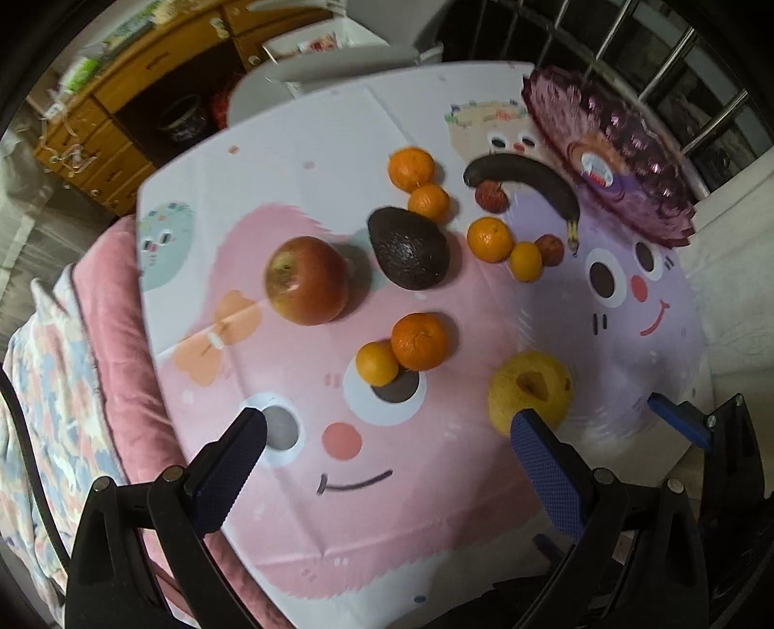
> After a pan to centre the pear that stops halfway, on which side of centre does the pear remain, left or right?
right
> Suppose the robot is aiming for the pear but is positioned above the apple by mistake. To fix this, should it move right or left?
right
